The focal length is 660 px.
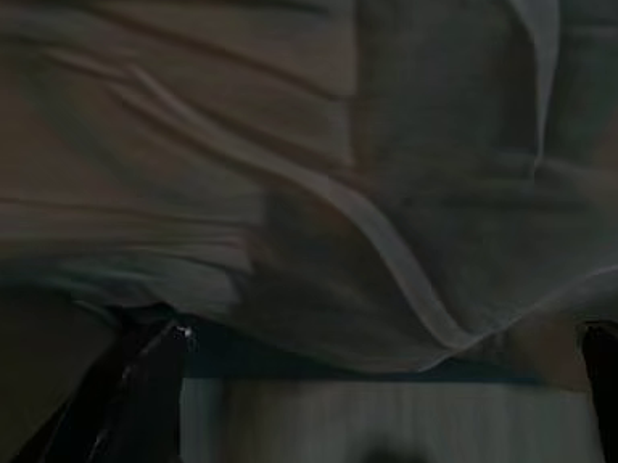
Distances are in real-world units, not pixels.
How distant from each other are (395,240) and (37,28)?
0.355ft

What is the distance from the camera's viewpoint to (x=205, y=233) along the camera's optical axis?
181 mm

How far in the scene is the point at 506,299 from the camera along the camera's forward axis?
214mm

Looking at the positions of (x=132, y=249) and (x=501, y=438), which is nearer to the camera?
(x=132, y=249)

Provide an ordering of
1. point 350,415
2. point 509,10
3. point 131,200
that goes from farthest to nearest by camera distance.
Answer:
1. point 350,415
2. point 131,200
3. point 509,10

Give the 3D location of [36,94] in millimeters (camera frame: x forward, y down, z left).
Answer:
(123, -25, 50)

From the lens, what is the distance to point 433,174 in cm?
15.8

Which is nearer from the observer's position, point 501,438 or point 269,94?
point 269,94

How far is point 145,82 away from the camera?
123 mm

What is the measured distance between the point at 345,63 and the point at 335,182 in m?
0.037

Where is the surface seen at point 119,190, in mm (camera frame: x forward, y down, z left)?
(152, -9, 43)

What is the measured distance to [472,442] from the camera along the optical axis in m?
0.663

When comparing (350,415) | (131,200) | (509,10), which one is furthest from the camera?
(350,415)

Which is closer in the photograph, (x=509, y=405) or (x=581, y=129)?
(x=581, y=129)

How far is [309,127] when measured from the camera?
0.461 feet

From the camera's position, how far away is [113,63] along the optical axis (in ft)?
0.385

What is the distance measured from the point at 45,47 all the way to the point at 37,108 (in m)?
0.018

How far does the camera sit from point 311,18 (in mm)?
121

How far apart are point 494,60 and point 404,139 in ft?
0.087

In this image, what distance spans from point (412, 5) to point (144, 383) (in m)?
0.080

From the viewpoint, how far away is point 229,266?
8.09 inches

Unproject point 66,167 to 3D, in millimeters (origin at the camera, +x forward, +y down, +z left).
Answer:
(143, -13, 51)

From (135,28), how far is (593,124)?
0.330 ft
